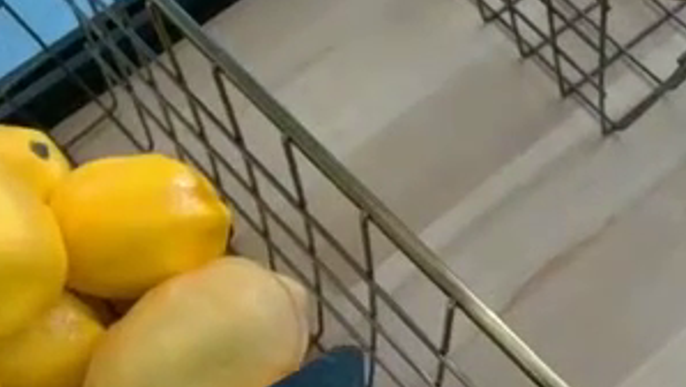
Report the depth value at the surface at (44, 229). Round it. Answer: ~25 cm
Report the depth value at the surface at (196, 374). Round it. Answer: ~24 cm
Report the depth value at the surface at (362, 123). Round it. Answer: ~32 cm
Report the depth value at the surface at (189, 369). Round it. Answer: ~24 cm
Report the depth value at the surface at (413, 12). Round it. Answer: ~34 cm
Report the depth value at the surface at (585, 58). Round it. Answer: ~32 cm
